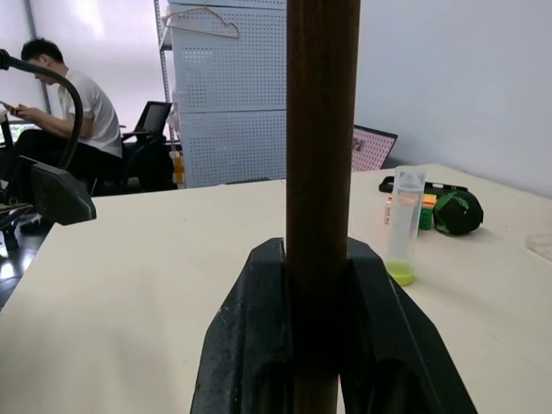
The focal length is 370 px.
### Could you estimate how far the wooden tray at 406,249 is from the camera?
Not visible

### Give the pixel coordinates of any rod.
321,177

